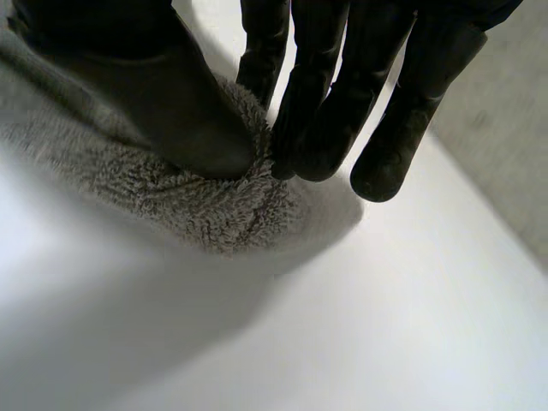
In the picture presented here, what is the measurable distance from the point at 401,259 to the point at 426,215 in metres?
0.108

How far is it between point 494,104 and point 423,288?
0.379m

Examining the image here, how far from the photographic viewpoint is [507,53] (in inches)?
20.61

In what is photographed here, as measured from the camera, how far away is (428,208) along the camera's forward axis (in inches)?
17.50

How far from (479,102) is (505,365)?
40.6 centimetres

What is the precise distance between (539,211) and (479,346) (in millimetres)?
299

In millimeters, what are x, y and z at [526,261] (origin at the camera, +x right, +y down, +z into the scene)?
(414, 96, 542)

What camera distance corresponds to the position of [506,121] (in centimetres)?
54.2

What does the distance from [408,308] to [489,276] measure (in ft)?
0.636

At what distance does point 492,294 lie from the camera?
0.430 metres

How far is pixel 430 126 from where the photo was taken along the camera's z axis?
24.40 inches

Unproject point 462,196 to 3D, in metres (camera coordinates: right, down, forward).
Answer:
(0.311, -0.010, 0.544)

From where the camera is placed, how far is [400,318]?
320 mm

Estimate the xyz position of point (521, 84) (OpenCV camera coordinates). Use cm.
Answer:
(38.9, -18.4, 52.0)

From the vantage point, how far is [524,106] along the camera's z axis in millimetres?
523

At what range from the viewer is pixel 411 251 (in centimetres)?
37.1

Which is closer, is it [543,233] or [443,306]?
[443,306]

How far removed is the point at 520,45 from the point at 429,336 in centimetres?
47.0

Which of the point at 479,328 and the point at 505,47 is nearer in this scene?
the point at 479,328

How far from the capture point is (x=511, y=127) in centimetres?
54.0
